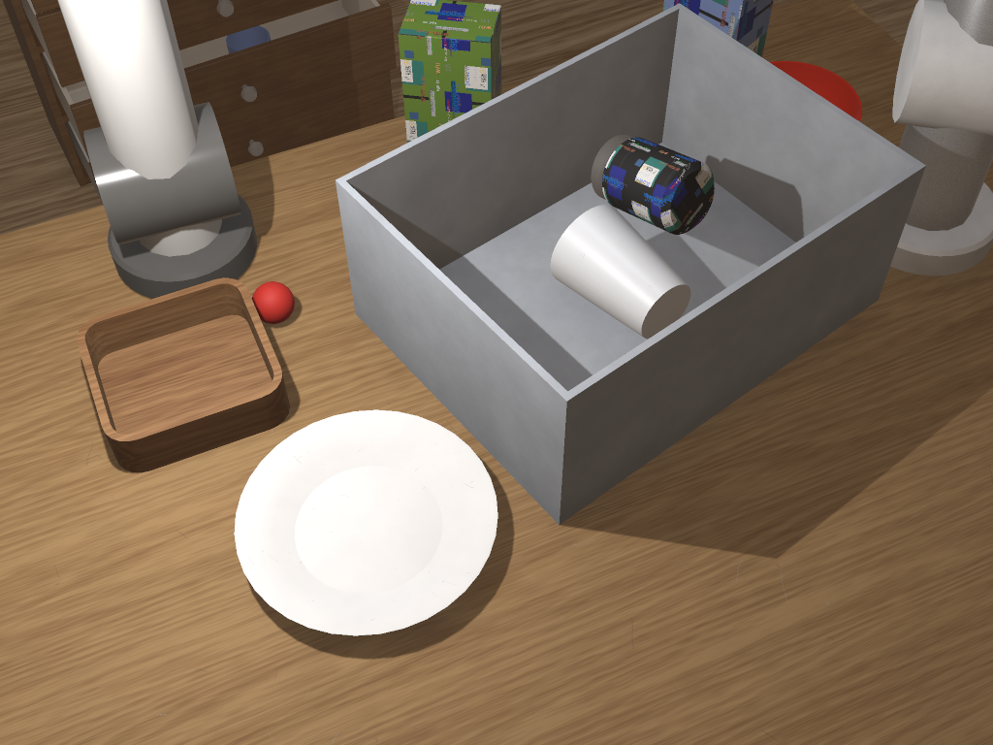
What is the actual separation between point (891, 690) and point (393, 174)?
58.3 cm

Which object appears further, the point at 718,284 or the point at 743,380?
the point at 718,284

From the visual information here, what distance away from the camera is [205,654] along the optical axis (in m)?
0.932

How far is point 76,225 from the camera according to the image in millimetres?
1227

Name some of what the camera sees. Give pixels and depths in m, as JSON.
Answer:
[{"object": "jar", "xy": [653, 183], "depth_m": 1.061}, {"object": "tray", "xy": [182, 374], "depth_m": 1.101}]

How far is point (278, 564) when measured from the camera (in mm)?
969

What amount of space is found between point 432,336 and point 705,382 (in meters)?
0.233

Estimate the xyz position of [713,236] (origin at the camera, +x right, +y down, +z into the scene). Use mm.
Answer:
(217, -136, 1206)

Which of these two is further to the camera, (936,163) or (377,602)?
(936,163)

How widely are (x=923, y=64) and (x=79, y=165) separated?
1654 millimetres

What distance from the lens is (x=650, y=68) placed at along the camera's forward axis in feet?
3.923

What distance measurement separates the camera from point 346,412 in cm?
107.6

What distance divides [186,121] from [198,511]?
33.8cm

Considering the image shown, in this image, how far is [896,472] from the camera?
1.032 meters

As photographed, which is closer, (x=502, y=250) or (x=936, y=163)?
(x=936, y=163)

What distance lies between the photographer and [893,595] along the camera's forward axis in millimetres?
959

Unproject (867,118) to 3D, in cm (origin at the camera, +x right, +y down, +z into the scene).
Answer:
(40.6, -27.8, 132.1)

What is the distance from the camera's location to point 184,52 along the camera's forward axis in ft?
7.312
